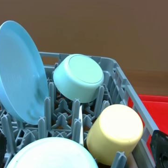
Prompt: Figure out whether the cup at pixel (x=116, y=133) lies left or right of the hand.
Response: Going by the photo, right.

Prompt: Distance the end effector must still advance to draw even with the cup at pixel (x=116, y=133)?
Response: 6.7 cm forward.

